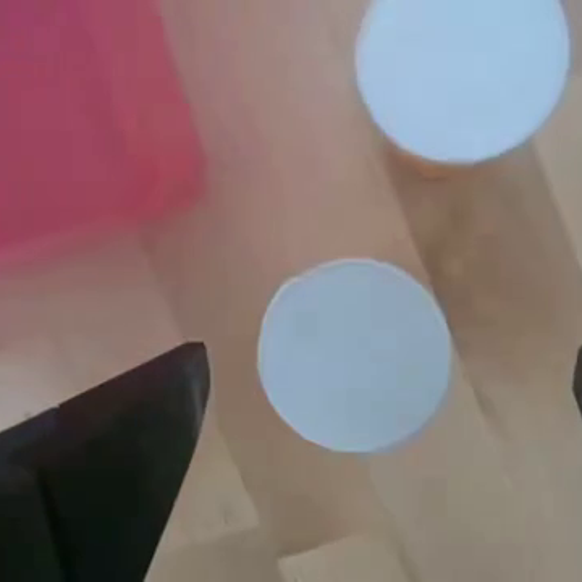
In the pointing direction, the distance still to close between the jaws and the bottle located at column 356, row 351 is 0.012 meters.
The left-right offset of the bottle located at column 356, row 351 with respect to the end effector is 0.008 meters to the left.
